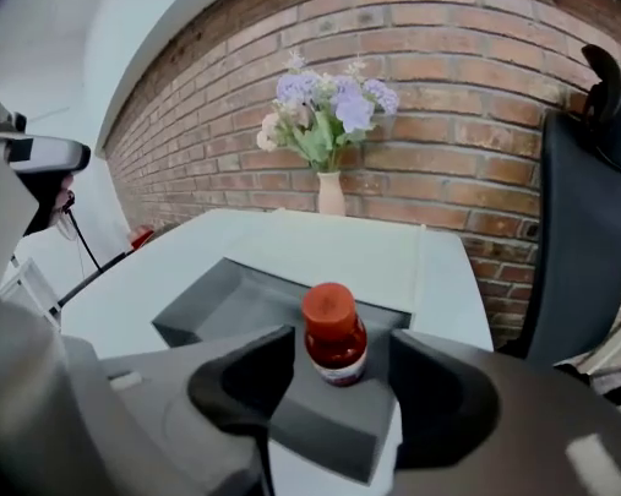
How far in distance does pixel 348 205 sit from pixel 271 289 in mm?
275

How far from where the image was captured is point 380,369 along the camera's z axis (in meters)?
0.16

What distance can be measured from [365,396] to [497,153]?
1.434 ft

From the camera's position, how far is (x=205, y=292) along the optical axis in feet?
0.75

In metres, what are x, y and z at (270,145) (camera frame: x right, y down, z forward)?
(-0.086, -0.205, 0.343)

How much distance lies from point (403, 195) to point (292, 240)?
0.867 ft

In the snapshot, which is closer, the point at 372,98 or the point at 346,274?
the point at 346,274

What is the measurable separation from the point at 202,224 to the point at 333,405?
0.60m

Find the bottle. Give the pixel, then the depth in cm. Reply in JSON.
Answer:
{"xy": [334, 336], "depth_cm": 10.2}

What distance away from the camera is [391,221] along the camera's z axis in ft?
1.30

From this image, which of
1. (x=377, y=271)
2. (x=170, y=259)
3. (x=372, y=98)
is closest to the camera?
(x=377, y=271)

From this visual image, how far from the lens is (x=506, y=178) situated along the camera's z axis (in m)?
0.22

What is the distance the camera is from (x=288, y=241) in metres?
0.25

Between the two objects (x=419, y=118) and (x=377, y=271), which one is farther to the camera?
(x=419, y=118)

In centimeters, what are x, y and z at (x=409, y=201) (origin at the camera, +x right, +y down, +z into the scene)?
(21.1, -10.0, 35.1)

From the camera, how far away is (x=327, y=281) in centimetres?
17.8

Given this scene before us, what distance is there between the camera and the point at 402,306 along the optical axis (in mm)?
136

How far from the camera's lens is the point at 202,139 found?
556mm
